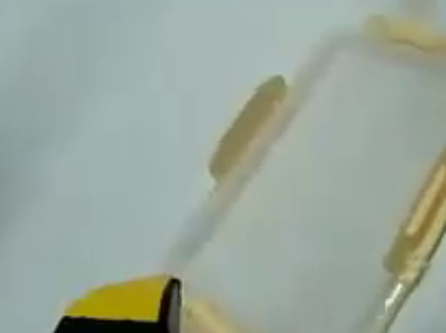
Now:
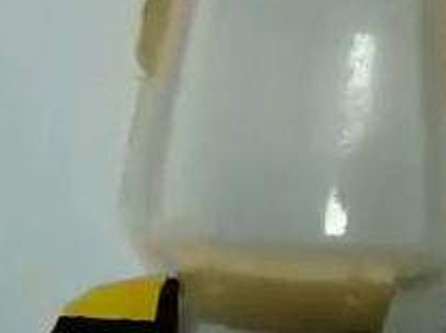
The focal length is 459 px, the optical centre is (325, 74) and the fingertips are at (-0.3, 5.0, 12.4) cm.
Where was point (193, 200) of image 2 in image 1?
[218, 269]
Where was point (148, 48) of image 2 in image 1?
[220, 166]
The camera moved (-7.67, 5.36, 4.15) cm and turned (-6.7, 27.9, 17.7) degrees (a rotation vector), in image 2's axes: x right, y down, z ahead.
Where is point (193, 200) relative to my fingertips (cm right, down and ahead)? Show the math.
In image 1: (218, 269)
Lens distortion: noticeable, but triangulation still works here
With the camera's turn undone = (218, 269) rotated by (6.7, -27.9, -17.7) degrees = (24, 310)
Shift in x = 24 - 193 = -169 px
Pixels from centre = 24 - 325 = -301 px
Depth = (focal length * move right - pixels from centre * move ahead) / shift = (459 * (-7.67) - (-301) * 4.15) / (-169) = (-3520.53 - (-1249.15)) / (-169) = -2271.38 / (-169) = 13.4 cm
Right of the camera ≈ -4.1 cm
Down from the camera ≈ 3.9 cm
Offset = (right, down, depth) - fingertips = (-4.1, 3.9, 13.4) - (-0.3, 5.0, 12.4) = (-3.8, -1.1, 1.0) cm
Between the fingers? maybe
